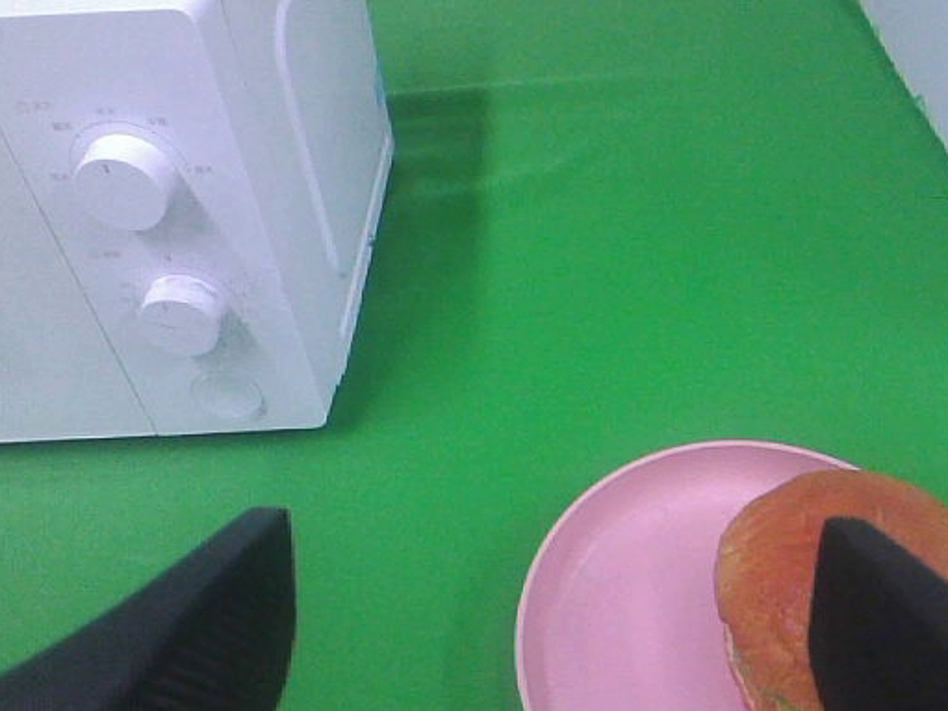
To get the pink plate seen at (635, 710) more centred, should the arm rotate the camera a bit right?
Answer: yes
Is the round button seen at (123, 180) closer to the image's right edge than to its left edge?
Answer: no
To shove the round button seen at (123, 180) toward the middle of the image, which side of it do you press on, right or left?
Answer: left
